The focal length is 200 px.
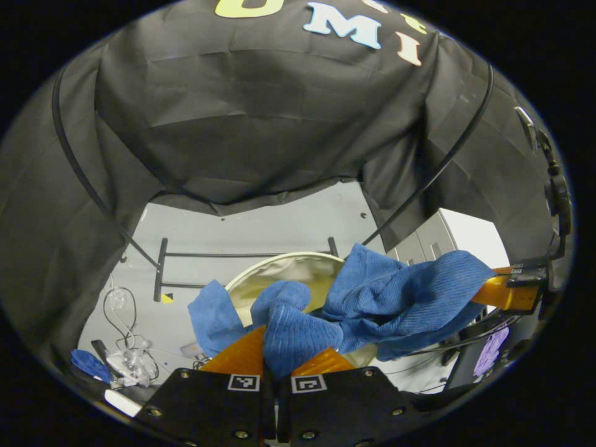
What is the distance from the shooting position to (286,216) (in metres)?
1.007

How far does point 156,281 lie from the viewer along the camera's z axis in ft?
2.388

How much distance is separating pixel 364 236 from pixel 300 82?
87.8cm

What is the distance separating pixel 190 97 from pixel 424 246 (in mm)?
1106

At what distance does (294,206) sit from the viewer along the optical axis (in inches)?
41.21

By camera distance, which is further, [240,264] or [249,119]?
[240,264]

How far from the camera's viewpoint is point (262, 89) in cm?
52.0

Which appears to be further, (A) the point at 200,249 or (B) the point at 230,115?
(A) the point at 200,249

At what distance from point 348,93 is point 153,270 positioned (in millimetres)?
1212

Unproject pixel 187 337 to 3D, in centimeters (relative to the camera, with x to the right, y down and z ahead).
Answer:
(-46.6, 57.0, 63.0)

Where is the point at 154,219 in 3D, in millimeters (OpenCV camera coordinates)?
(-788, -29, 885)

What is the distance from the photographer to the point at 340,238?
0.995 meters

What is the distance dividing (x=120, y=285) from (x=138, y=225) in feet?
1.321

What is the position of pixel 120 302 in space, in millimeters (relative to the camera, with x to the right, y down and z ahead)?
(-878, 454, 615)

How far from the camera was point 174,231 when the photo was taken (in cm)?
87.5

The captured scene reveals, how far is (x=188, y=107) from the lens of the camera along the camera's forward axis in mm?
552

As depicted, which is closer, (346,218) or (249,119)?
(249,119)

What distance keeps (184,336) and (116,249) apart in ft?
2.060

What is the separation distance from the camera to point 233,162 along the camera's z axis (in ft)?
2.540

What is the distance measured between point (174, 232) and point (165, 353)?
703 millimetres

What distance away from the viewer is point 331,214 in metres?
1.057
